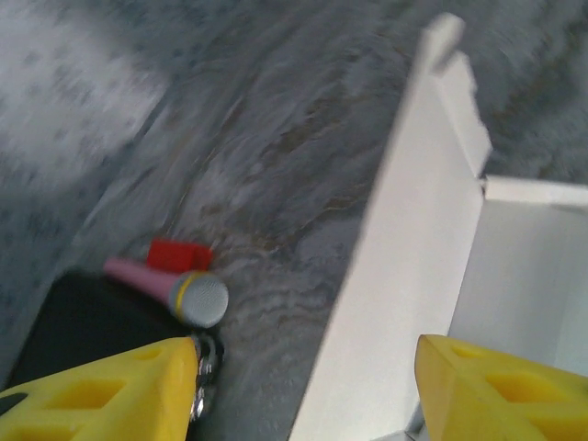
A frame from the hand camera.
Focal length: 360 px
### If a curtain were drawn across the photo starting from the left edge, would the plain white thin-cardboard paper box at (464,256) be hidden before the centre is?
no

### If the robot grabbed at the view's centre and missed the plain white thin-cardboard paper box at (464,256), which way should the next attempt move, right or left?
right

